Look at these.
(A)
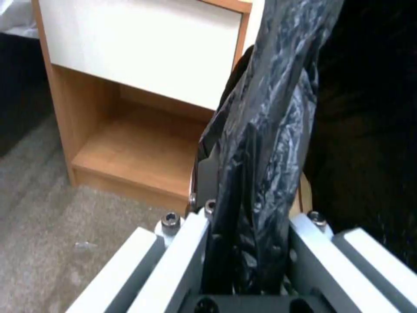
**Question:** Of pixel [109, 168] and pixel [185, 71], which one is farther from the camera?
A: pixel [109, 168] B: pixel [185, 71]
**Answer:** A

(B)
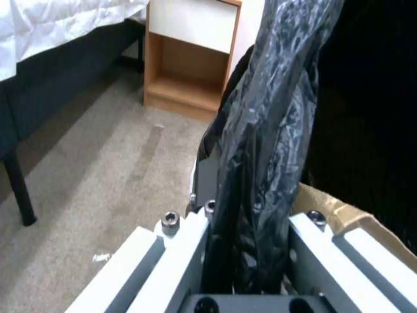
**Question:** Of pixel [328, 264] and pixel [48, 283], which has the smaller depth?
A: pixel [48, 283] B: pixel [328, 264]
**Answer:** B

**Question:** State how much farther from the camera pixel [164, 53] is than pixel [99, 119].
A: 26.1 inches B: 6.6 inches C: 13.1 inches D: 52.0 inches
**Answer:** C

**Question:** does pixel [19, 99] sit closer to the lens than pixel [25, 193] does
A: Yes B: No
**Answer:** A

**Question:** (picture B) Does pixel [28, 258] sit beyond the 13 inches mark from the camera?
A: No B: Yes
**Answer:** B

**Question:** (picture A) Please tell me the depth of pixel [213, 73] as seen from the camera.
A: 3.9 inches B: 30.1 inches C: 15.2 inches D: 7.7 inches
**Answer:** C

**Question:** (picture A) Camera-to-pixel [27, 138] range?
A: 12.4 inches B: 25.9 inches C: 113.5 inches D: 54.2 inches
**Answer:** B

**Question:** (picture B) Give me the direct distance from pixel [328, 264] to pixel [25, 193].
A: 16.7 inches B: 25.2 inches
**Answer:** B

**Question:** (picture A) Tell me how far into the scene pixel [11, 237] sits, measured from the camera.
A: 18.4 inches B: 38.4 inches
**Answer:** A

